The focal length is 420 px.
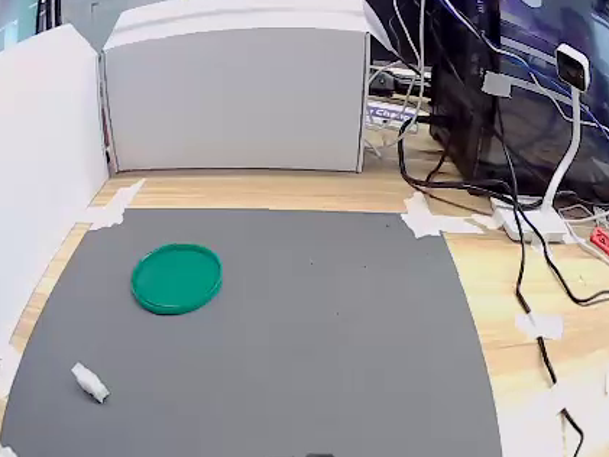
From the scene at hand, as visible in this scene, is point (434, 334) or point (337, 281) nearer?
point (434, 334)

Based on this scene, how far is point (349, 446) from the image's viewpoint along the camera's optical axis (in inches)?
8.73

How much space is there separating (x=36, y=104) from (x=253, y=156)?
0.30 meters

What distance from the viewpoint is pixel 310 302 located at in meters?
0.33

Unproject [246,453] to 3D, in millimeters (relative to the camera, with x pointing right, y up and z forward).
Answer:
(-35, -140, 216)

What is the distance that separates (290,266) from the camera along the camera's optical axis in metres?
0.36

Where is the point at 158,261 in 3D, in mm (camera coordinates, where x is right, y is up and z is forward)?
(-136, -30, 363)

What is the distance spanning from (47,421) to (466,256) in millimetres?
415

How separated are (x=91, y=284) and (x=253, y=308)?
16.4 cm

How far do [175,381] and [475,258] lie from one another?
0.974 feet

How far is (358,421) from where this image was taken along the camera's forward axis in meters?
0.24

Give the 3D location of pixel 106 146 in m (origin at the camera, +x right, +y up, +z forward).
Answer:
(-0.270, 0.115, 0.488)

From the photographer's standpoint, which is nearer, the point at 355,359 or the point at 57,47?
the point at 355,359

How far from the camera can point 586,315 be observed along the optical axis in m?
0.30

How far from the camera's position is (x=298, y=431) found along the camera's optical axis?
0.23 m

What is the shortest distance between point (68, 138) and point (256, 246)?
26.1 centimetres

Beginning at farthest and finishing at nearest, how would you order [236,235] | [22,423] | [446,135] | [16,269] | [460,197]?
[446,135] > [460,197] > [236,235] > [16,269] > [22,423]

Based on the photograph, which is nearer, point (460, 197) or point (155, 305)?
point (155, 305)

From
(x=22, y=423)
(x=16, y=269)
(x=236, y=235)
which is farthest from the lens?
(x=236, y=235)

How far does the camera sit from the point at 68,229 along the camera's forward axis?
1.326 feet

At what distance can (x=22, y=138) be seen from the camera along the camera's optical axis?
0.29 m

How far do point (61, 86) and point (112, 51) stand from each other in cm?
9.7

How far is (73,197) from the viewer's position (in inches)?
16.18
